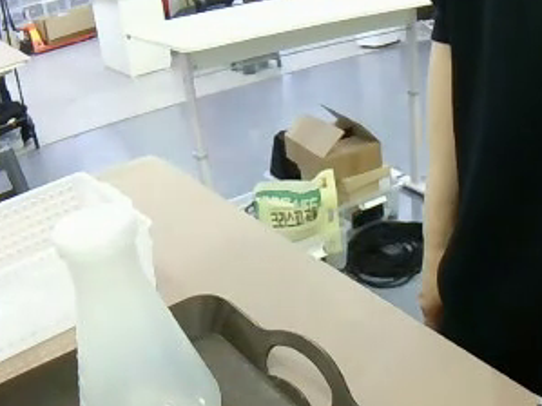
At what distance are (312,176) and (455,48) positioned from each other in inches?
72.24

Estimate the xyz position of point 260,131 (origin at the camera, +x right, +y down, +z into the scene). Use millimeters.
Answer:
(-66, -413, 3768)

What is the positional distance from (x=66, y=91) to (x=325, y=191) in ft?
13.00

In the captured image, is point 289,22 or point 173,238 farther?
point 289,22

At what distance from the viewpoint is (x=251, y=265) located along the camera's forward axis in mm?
664

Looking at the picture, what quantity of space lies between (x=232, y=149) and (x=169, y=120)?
83.1 centimetres

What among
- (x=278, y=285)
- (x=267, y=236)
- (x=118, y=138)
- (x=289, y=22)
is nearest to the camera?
(x=278, y=285)

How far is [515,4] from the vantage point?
40.8 centimetres

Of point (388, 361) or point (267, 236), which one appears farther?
point (267, 236)

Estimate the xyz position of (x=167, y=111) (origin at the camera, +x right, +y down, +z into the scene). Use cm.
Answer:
(-71.1, -63.2, 445.3)

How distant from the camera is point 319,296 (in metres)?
0.60

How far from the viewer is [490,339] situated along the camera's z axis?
0.54 meters

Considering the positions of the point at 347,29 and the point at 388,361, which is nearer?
the point at 388,361

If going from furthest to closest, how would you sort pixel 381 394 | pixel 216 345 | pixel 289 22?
pixel 289 22 → pixel 216 345 → pixel 381 394

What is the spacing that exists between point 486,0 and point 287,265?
33.1 centimetres

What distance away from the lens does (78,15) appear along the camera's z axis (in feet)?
21.04

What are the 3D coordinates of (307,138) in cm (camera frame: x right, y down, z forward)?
(12.9, -23.5, 238.2)

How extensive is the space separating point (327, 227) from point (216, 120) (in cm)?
209.1

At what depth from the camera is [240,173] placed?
3269mm

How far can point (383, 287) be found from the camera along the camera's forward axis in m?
2.12

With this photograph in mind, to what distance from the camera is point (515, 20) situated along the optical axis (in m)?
0.41

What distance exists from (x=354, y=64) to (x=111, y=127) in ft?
6.15

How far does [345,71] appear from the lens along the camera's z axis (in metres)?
4.75
